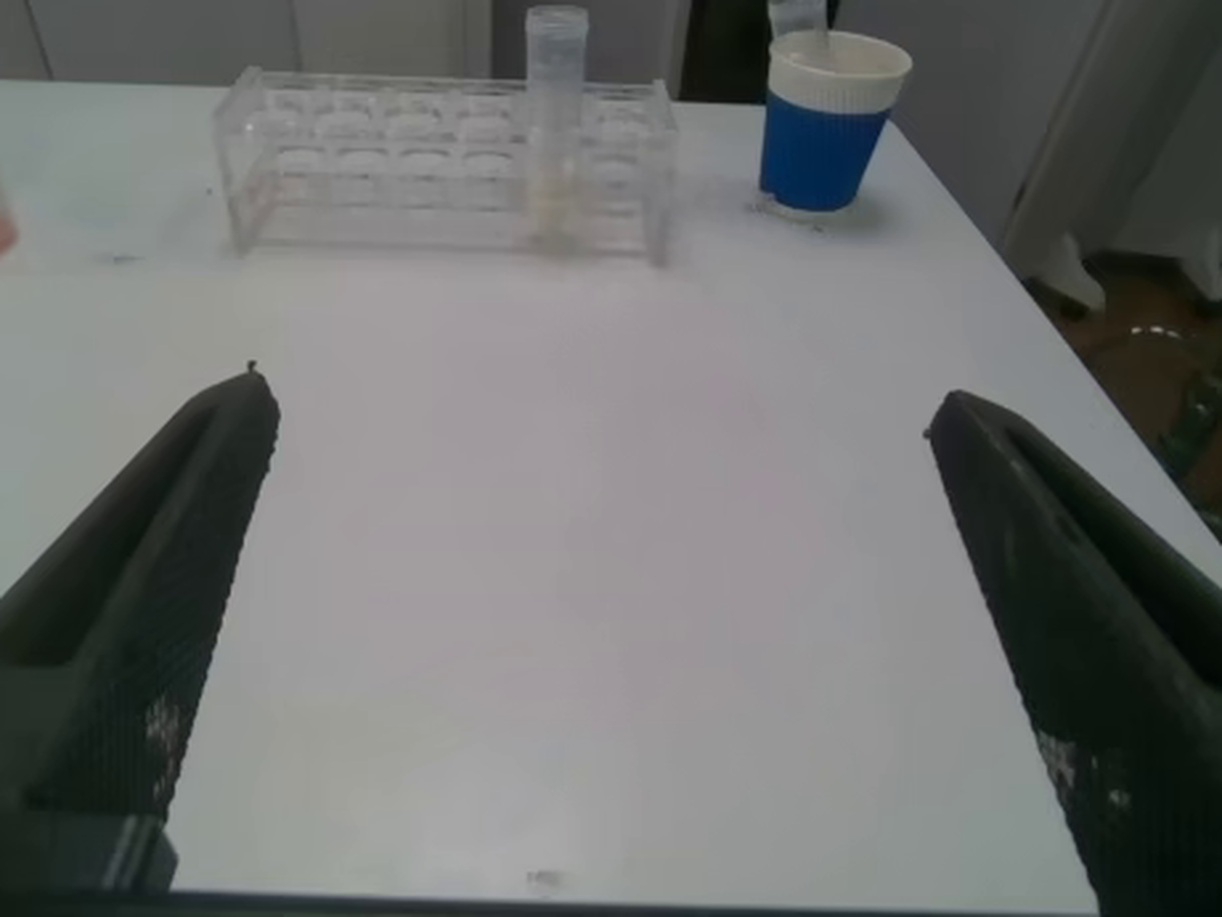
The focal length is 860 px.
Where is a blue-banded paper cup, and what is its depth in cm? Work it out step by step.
Position in the image: (836, 83)
Opposite edges: (828, 210), (842, 33)
Size in the image = √((842 - 828)² + (210 - 33)²) = 178 px
Actual size ≈ 10.4 cm
Depth = focal length × actual size / size in the image = 860 × 10.4 / 178 = 50.2 cm
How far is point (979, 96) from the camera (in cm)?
147.0
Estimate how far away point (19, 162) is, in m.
0.550
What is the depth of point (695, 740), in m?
0.268
